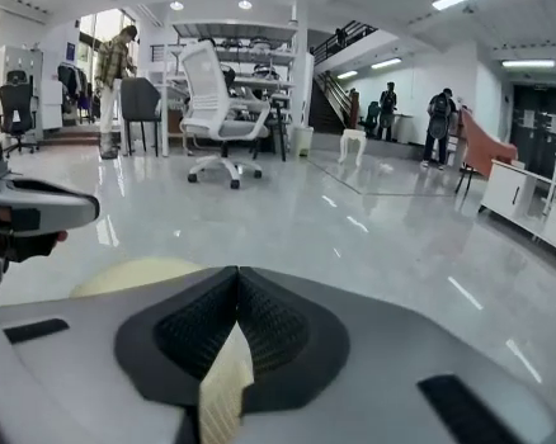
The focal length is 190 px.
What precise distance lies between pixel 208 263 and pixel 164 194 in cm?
62.7

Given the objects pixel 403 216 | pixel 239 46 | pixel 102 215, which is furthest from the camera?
pixel 239 46

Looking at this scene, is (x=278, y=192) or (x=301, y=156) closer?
(x=278, y=192)

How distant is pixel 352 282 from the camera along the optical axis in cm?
61.1

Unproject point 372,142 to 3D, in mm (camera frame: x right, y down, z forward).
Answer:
(1981, -1519, 3600)

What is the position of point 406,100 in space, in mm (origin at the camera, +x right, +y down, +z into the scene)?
(3501, -2893, 4022)

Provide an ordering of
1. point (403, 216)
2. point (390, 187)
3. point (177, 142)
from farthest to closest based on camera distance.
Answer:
point (177, 142)
point (390, 187)
point (403, 216)

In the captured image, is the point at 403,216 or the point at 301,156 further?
the point at 301,156

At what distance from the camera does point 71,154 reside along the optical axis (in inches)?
58.11

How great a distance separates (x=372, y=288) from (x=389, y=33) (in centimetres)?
533.7

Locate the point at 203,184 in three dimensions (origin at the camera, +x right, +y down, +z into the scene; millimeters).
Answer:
(-483, -235, 1176)

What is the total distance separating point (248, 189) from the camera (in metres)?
1.197

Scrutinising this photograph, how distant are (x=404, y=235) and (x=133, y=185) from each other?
155.9 cm

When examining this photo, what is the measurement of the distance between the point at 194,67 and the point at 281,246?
1134 mm

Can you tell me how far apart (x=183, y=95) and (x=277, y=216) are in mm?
2105

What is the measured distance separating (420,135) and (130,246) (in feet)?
18.946

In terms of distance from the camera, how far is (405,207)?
1.231 m

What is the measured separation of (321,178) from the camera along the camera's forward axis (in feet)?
5.368

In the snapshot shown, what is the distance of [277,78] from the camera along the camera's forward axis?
2.314 meters

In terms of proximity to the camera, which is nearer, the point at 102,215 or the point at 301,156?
the point at 102,215

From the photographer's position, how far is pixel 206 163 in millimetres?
1204

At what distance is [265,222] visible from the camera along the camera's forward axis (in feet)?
2.835

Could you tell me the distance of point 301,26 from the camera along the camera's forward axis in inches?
83.57
